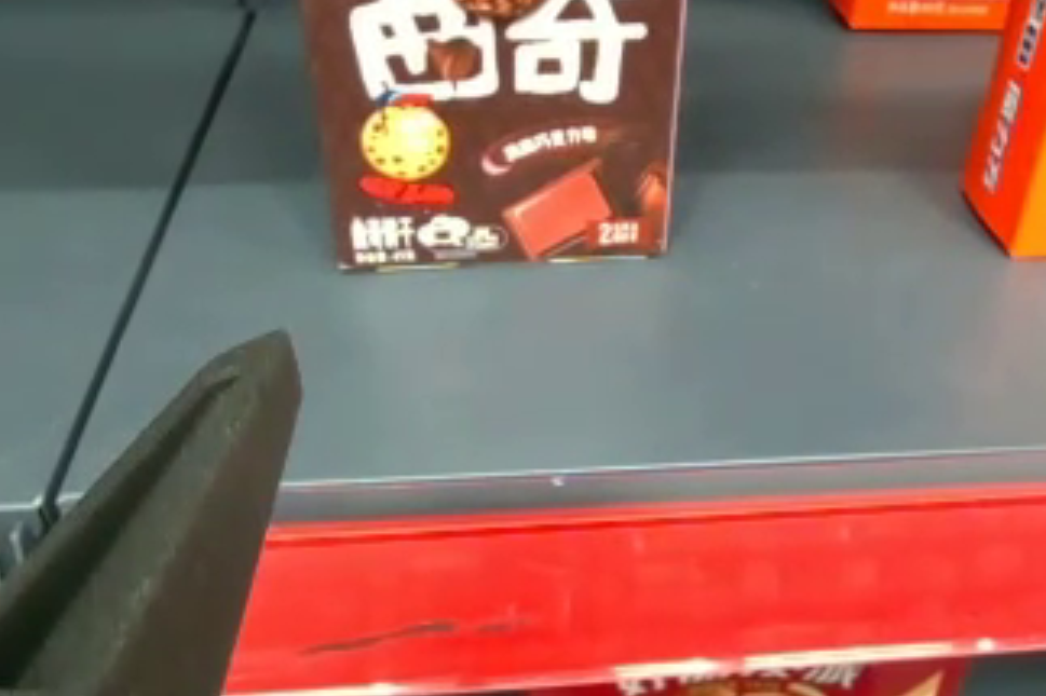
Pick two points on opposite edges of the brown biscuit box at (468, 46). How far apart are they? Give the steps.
True span ~ 9.5 cm
Opposite edges: (309, 46), (681, 46)
Apparent span = 681 - 309 = 372 px
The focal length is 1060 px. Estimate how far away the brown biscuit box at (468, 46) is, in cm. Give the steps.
Depth = focal length * true span / apparent span = 1060 * 9.5 / 372 = 27.1 cm
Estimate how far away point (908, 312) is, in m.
0.29
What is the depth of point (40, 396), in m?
0.25
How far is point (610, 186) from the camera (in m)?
0.29
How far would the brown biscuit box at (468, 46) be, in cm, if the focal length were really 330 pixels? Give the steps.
Depth = focal length * true span / apparent span = 330 * 9.5 / 372 = 8.4 cm
